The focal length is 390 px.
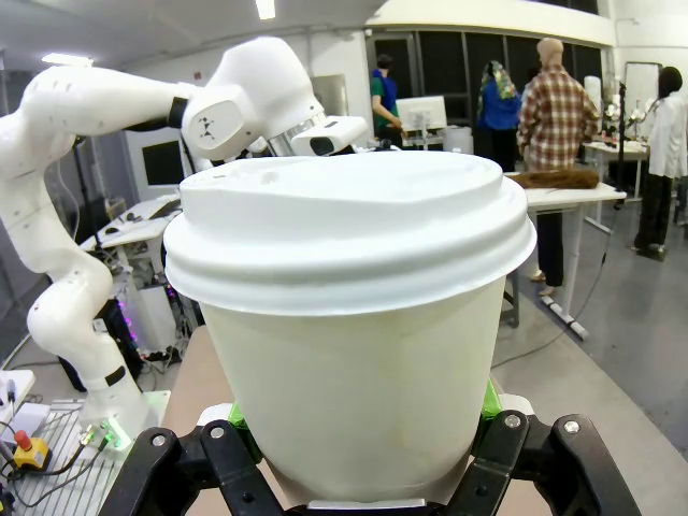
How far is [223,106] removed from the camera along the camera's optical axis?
40.8 cm

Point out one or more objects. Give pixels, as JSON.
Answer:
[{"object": "cup", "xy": [349, 324]}]

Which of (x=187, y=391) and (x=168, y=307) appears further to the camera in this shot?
(x=168, y=307)

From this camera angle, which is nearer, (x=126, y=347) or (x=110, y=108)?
(x=110, y=108)

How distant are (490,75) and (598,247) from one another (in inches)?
89.56

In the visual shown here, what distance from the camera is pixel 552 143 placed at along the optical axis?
2097 mm

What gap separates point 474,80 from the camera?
232.27 inches

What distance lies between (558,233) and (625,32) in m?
5.77

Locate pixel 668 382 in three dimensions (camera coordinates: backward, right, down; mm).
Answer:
(-1494, 1720, 613)

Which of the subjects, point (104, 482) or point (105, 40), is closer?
point (104, 482)

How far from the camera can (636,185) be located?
4122mm

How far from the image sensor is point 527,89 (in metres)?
2.10

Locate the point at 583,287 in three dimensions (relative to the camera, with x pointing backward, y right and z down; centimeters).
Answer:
(-251.0, 175.7, 15.3)

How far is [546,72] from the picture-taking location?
1.97 metres

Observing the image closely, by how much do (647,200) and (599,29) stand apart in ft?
16.76

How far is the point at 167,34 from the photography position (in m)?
4.02

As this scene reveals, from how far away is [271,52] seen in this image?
16.54 inches

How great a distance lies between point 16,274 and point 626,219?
259.96 inches
